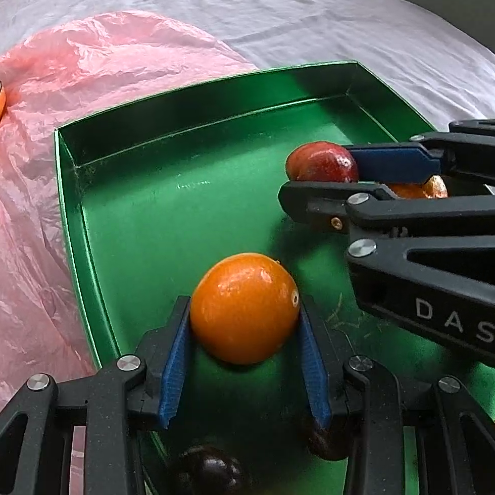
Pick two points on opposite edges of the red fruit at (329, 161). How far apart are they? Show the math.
Actual size ~ 3.1 cm
Edges: (286, 160), (355, 162)
Size in pixels = sqrt((355 - 286)**2 + (162 - 160)**2) = 69 px
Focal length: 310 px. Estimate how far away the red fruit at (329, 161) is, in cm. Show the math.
Distance from the camera = focal length * actual size / size in pixels = 310 * 3.1 / 69 = 13.9 cm
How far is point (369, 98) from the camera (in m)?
0.205
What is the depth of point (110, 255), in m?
0.139
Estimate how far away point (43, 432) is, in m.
0.045
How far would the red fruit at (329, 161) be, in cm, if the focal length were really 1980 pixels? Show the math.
Distance from the camera = focal length * actual size / size in pixels = 1980 * 3.1 / 69 = 89.0 cm
